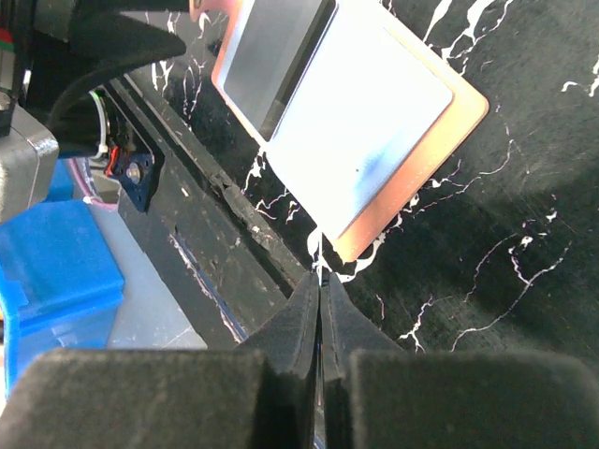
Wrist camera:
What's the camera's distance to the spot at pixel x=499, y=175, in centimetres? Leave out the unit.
15.7

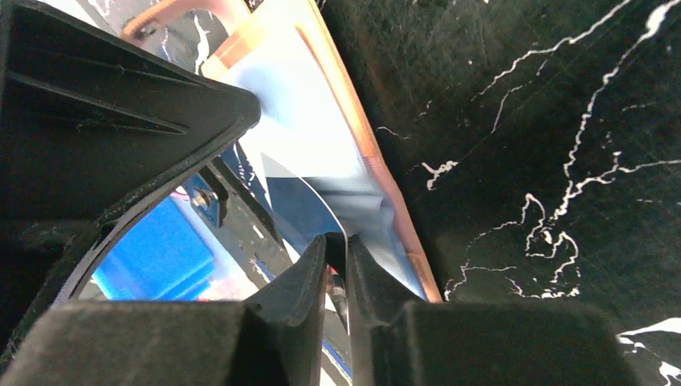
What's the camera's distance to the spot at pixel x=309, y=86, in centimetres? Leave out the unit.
12.1

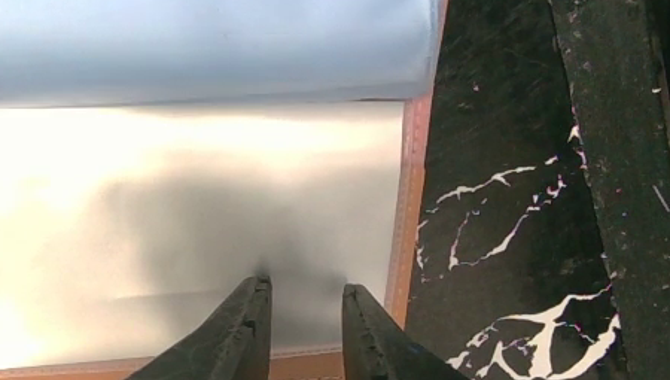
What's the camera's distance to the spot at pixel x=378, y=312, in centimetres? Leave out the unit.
11.9

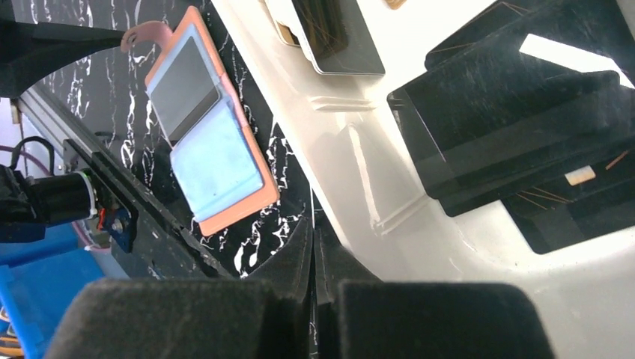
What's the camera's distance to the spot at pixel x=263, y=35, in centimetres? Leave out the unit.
13.4

